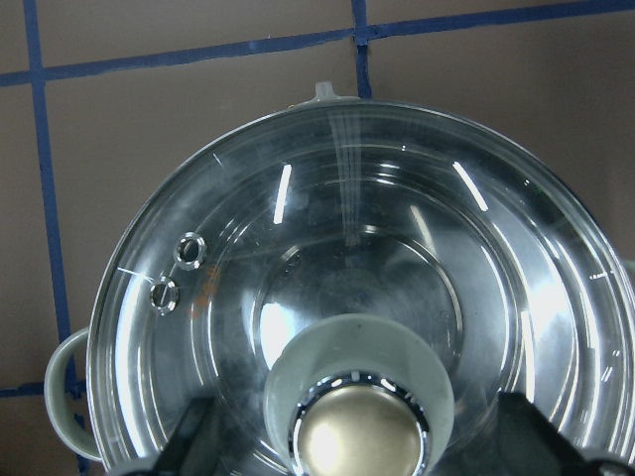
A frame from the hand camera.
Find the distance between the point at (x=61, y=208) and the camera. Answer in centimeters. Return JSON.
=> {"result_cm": 34.8}
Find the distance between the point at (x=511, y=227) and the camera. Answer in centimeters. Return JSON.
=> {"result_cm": 21.9}
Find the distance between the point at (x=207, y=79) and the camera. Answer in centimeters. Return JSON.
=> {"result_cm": 33.6}
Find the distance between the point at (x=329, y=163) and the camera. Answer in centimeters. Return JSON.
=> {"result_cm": 23.3}
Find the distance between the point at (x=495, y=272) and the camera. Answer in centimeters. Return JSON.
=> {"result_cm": 24.8}
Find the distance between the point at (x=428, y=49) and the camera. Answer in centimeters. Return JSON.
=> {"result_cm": 32.4}
